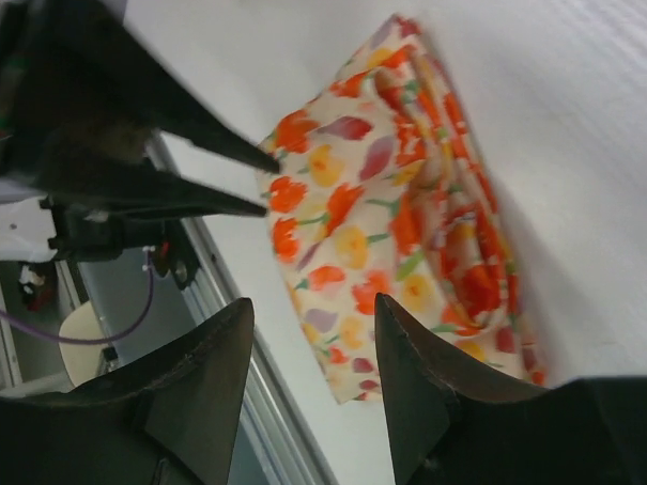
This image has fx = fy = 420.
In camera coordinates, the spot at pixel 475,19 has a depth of 24 centimetres.
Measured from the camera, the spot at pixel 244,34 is 40 centimetres away.
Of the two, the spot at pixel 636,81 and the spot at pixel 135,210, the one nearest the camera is the spot at pixel 636,81.
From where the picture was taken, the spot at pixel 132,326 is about 75 centimetres away.
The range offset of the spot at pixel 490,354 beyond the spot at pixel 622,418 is 19 centimetres.
